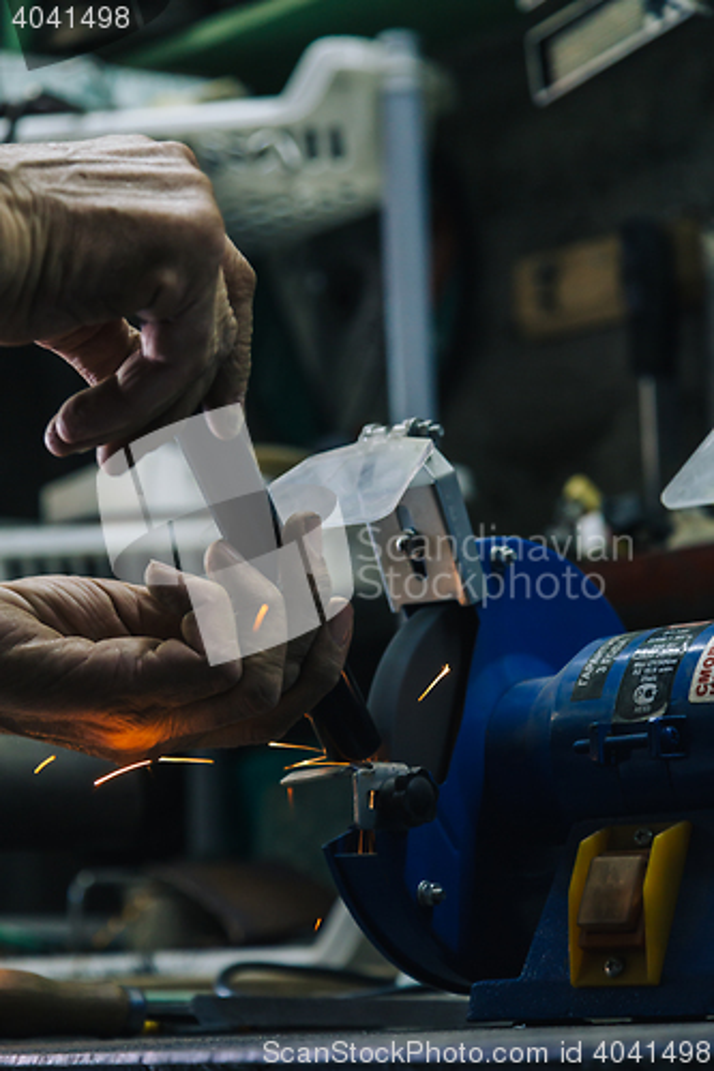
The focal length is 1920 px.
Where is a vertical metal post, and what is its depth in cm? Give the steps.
Location: (406, 236)
Edges: (402, 31), (410, 416)
Size in the image = √((410 − 402)² + (416 − 31)²) = 385 px
Actual size ≈ 30.0 cm
Distance from the camera = focal length × actual size ÷ size in the image = 1920 × 30.0 ÷ 385 = 149.6 cm
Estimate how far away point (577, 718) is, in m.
0.810
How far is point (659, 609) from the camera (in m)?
1.160
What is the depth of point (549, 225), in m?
1.819
